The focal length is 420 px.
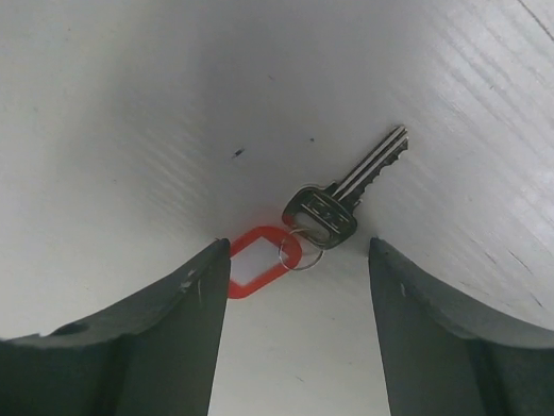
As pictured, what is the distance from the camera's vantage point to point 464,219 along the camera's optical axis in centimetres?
13.5

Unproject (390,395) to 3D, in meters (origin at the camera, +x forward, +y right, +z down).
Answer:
(0.113, 0.031, 0.052)

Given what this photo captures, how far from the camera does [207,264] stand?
116 mm

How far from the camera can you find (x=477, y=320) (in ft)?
0.247

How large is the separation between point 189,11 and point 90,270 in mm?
117

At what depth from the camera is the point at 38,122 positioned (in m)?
0.141

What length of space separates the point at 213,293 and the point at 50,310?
0.120 meters

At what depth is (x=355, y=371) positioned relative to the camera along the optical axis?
0.190m

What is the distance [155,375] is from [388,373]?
6.9cm

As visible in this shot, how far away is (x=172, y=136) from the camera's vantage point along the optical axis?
0.136 m

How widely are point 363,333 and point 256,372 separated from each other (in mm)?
60

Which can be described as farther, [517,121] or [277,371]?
[277,371]

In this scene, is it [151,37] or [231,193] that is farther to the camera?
[231,193]

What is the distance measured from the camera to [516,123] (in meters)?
0.114

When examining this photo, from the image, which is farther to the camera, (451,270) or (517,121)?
(451,270)

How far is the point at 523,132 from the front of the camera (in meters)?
0.115

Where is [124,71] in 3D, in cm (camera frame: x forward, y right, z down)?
(12.6, -4.6, -4.1)

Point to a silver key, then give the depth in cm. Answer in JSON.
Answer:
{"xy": [338, 198], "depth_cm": 13.7}

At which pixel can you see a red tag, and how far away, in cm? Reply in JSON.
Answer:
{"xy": [258, 265], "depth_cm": 16.0}
